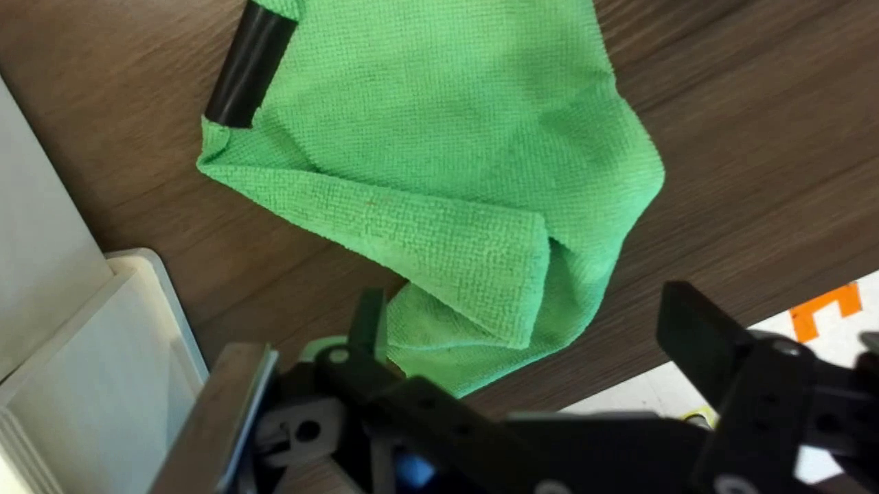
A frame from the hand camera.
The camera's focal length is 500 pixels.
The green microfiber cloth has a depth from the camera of 20.3 centimetres.
